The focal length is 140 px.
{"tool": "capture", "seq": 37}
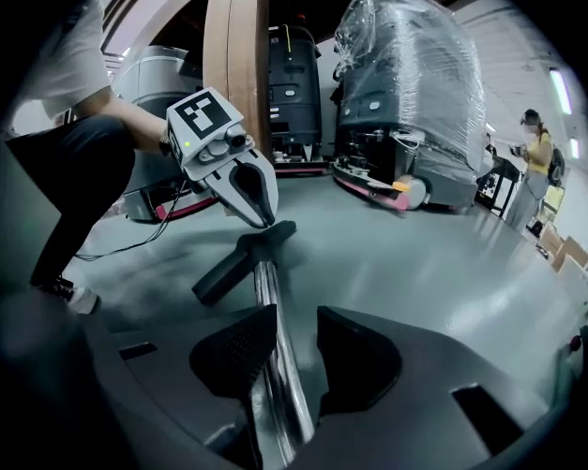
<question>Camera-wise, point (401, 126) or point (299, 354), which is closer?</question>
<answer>point (299, 354)</answer>
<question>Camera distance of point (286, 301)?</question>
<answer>213 mm</answer>
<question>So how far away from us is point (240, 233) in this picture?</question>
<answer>373 mm</answer>
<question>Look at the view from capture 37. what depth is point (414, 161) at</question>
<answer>390 mm</answer>
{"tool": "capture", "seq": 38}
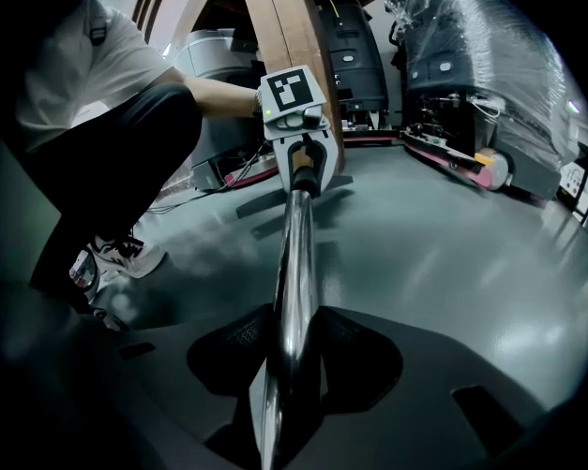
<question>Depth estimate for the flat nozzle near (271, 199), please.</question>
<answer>241 mm</answer>
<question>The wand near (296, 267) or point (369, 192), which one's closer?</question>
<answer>the wand near (296, 267)</answer>
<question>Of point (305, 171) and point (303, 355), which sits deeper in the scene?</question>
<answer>point (305, 171)</answer>
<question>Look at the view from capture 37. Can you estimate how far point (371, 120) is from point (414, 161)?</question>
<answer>246 mm</answer>
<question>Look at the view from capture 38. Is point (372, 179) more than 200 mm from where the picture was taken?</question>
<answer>yes</answer>
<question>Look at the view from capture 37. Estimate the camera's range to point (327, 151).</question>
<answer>1322 mm</answer>
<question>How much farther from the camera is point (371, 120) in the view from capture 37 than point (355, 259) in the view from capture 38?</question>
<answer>254 mm</answer>
